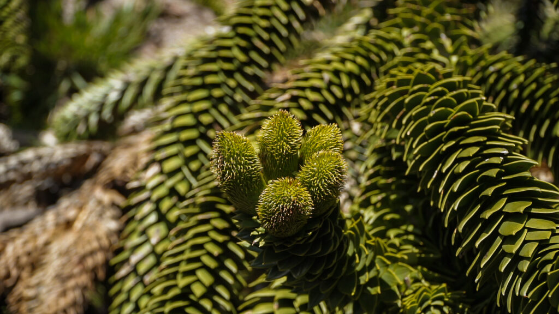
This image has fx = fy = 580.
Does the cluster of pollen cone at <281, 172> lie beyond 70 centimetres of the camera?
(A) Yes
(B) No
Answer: (B)
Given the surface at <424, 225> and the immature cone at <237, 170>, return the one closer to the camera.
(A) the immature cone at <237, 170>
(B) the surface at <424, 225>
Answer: (A)
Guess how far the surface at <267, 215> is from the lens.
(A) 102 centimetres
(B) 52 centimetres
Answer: (B)
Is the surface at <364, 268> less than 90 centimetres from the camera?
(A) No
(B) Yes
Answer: (B)
